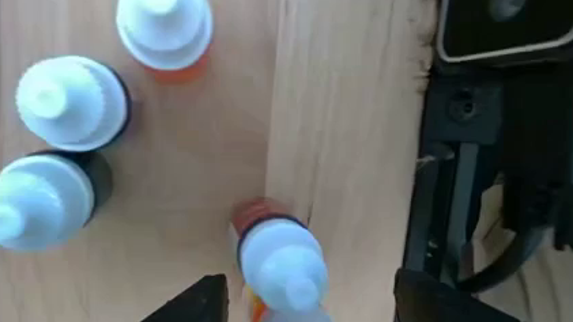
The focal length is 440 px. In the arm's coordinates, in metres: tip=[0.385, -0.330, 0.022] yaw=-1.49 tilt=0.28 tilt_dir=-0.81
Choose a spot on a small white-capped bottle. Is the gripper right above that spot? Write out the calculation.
Small white-capped bottle: at (278, 247)
Going straight down, the gripper lands at: (308, 282)
Gap right in the picture ≈ -0.013 m
Gap up in the picture ≈ 0.015 m
Picture right, in the arm's axes = (cos(yaw), sin(yaw)) = (cos(-1.49), sin(-1.49)) = (0.081, -0.997)
Picture up, in the arm's axes = (-sin(yaw), cos(yaw)) = (0.997, 0.081)
Move = gap right × picture right + gap up × picture up = -0.013 × (0.081, -0.997) + 0.015 × (0.997, 0.081) = (0.014, 0.014) m
Goal = tip + move = (0.385, -0.330) + (0.014, 0.014) = (0.399, -0.316) m
Length of the move = √(0.014² + 0.014²) = 0.01980 m
Lined up (within 0.02 m)? 0.01980 < 0.02, so yes
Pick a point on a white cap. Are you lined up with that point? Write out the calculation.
White cap: at (162, 12)
Going straight down, the gripper lands at: (308, 282)
Gap right in the picture ≈ -0.034 m
Gap up in the picture ≈ 0.056 m
Picture right, in the arm's axes = (cos(yaw), sin(yaw)) = (cos(-1.49), sin(-1.49)) = (0.081, -0.997)
Picture up, in the arm's axes = (-sin(yaw), cos(yaw)) = (0.997, 0.081)
Move = gap right × picture right + gap up × picture up = -0.034 × (0.081, -0.997) + 0.056 × (0.997, 0.081) = (0.053, 0.038) m
Goal = tip + move = (0.385, -0.330) + (0.053, 0.038) = (0.438, -0.292) m
Length of the move = √(0.053² + 0.038²) = 0.065 m
Lined up (within 0.02 m)? 0.065 ≥ 0.02, so no
